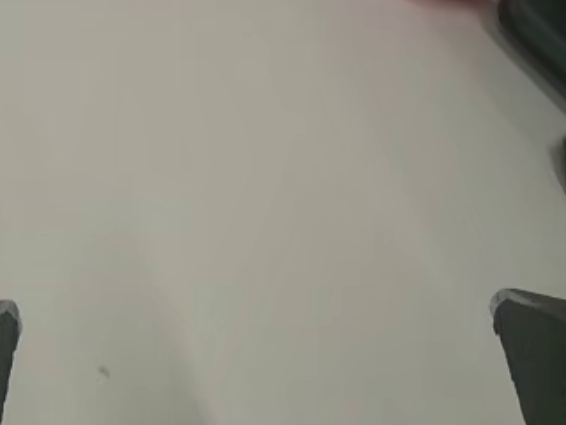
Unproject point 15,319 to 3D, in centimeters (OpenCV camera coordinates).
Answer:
(-3.7, 1.5, 9.3)

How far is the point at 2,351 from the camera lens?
0.286ft

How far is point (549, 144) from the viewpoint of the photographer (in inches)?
13.08

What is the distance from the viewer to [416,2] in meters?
0.390

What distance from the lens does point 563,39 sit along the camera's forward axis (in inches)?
14.12

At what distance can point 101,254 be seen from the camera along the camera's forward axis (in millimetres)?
189

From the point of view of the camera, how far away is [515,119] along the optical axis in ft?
1.111

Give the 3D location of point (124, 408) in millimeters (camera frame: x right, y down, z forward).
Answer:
(-37, 46, 159)

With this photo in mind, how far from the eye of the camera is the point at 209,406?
169 mm

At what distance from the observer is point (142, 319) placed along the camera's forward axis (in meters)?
0.179

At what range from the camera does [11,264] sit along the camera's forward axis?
0.176 metres

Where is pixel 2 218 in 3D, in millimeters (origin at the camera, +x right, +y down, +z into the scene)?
(-77, 2, 185)
